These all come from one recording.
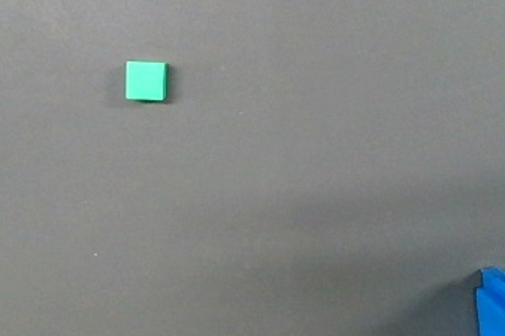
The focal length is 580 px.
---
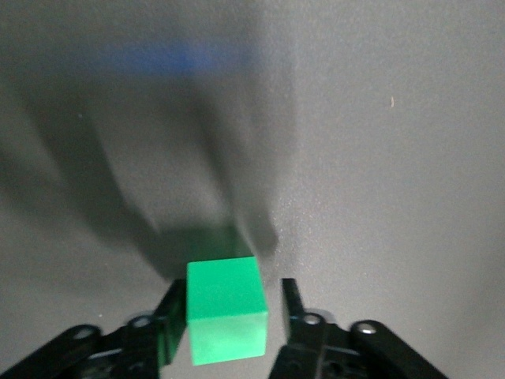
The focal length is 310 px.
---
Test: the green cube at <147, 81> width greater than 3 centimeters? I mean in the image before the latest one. Yes.
